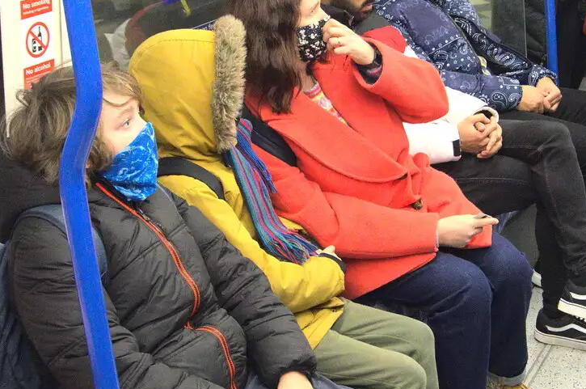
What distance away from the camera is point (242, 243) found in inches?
104

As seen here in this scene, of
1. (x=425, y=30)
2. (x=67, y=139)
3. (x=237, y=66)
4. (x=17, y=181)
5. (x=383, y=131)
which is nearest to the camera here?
(x=67, y=139)

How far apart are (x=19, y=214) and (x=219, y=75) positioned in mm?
700

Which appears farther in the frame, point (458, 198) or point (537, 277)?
point (537, 277)

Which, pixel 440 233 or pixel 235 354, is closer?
pixel 235 354

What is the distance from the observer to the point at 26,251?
7.06 feet

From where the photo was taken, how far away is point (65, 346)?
216 centimetres

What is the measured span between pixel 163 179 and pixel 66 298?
63 centimetres

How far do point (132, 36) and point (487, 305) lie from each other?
1.54 m

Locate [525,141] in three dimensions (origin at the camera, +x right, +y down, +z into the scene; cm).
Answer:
(84, -19, 361)

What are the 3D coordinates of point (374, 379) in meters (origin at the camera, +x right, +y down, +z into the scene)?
(0.21, 0.48, 2.65)

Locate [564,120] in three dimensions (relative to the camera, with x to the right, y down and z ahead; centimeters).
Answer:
(116, -32, 423)

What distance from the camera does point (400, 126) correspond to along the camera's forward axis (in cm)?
324

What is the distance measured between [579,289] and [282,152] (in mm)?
1378

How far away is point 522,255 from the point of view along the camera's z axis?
10.4 ft

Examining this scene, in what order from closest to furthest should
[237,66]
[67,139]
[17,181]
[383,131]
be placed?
[67,139], [17,181], [237,66], [383,131]

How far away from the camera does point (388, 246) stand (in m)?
2.93

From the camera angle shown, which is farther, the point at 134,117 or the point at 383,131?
the point at 383,131

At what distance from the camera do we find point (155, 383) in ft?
7.20

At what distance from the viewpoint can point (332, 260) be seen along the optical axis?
9.17 feet

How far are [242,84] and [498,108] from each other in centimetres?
155

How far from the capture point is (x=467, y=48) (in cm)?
391

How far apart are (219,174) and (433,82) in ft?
2.98
